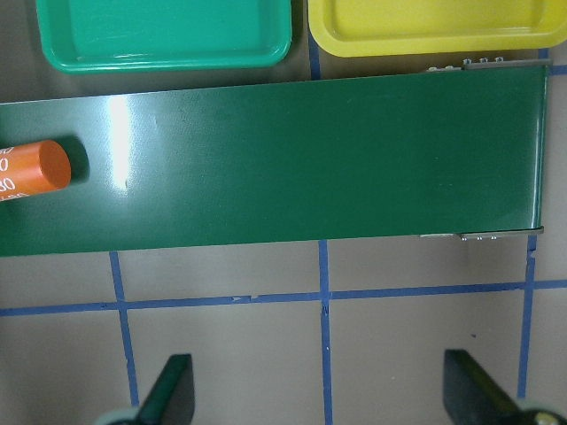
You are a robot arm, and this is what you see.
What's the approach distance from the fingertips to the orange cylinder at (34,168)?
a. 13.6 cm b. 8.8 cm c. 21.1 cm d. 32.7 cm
c. 21.1 cm
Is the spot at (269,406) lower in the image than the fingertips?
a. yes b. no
a. yes
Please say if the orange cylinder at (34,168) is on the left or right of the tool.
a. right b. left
b. left
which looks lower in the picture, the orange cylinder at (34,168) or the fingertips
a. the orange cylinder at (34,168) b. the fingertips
b. the fingertips
